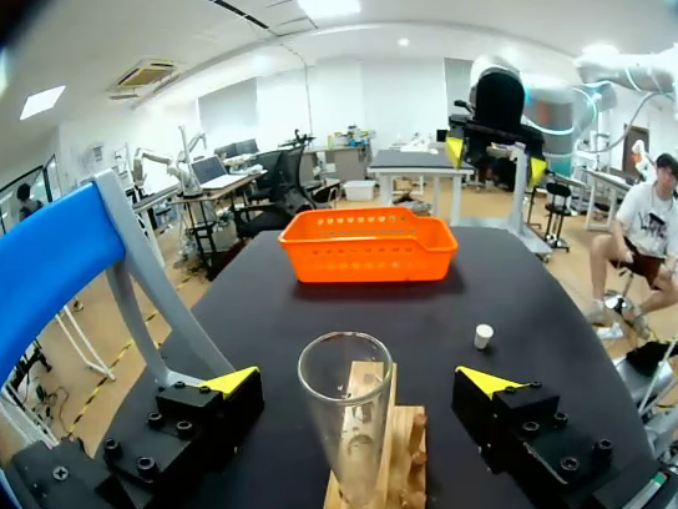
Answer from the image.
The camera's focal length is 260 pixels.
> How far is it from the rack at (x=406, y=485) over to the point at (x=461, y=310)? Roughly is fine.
27 cm
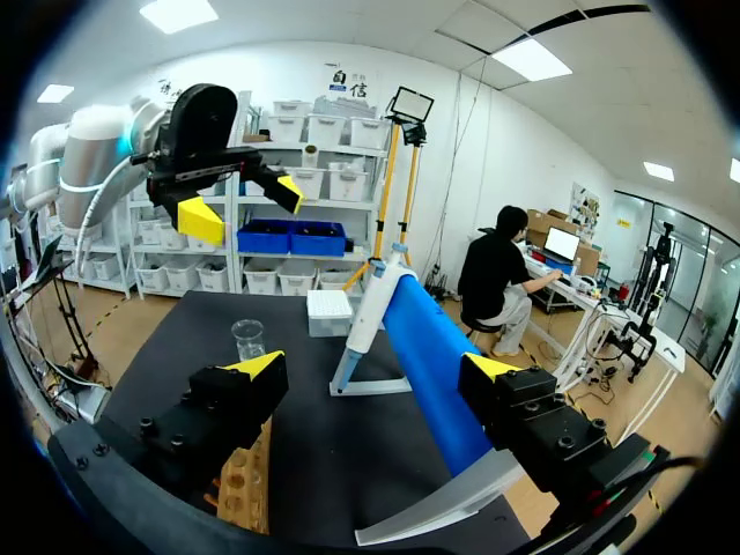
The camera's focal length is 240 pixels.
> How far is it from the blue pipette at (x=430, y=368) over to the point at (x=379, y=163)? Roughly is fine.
214 cm
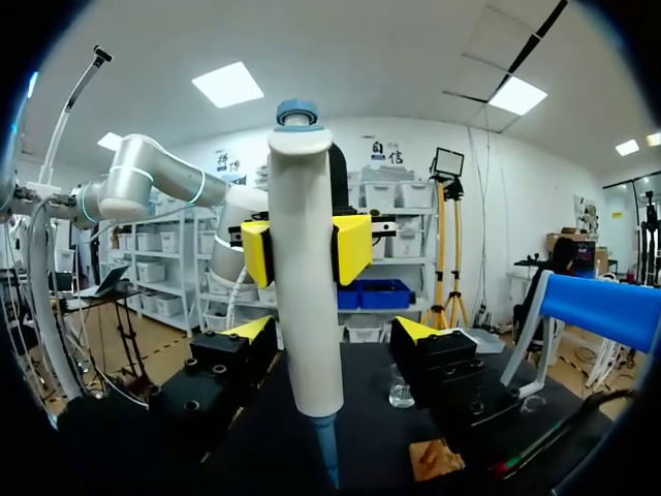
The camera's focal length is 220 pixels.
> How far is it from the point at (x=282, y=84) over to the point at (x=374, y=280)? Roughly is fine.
225 cm
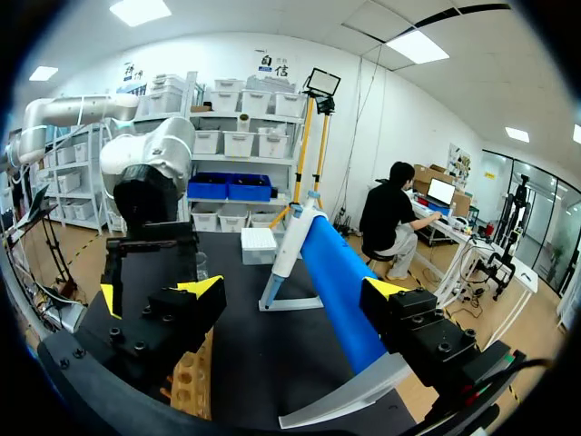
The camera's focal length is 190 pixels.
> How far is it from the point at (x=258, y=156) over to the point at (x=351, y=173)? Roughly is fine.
140 cm
